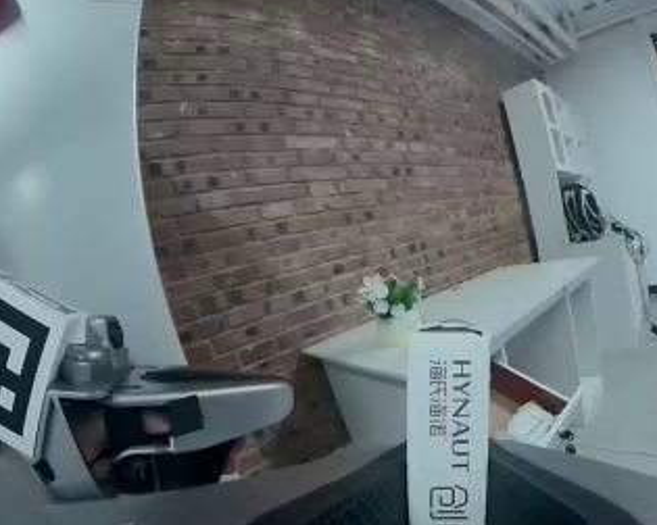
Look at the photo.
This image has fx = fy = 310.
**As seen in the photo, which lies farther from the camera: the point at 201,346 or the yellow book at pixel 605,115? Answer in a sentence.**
I don't see the yellow book anywhere in the frame.

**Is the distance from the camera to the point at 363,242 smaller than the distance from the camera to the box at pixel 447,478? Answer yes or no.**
No.

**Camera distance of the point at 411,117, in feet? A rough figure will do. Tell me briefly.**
Depth: 5 feet.

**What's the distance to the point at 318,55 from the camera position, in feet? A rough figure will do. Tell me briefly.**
Around 4 feet.

